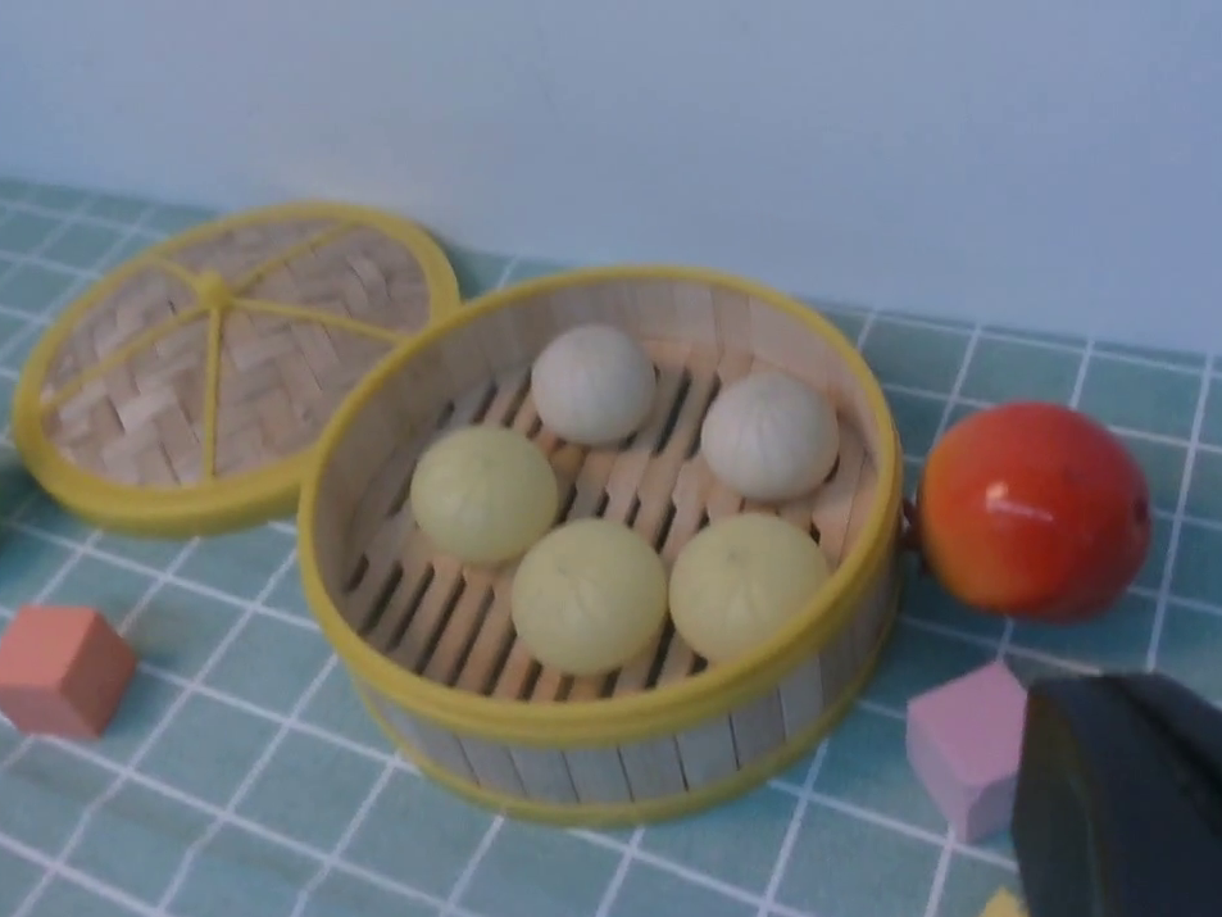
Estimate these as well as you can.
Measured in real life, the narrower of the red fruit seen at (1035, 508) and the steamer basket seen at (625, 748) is the red fruit.
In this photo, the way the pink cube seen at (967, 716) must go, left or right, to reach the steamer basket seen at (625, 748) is left.
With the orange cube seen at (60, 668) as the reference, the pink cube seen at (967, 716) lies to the right in the picture.
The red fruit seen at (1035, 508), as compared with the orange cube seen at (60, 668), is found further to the right in the image.
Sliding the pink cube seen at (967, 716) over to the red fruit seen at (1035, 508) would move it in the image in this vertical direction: up.
